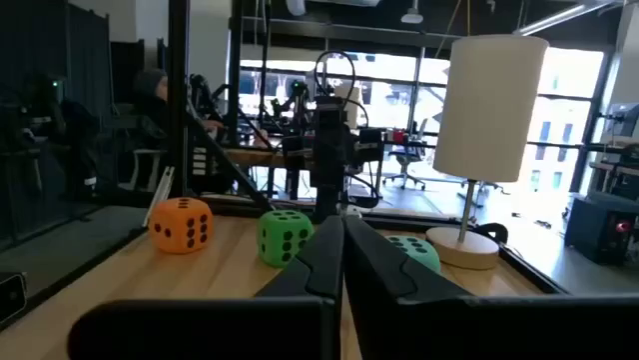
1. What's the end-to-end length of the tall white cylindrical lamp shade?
I'd guess 23.8 cm.
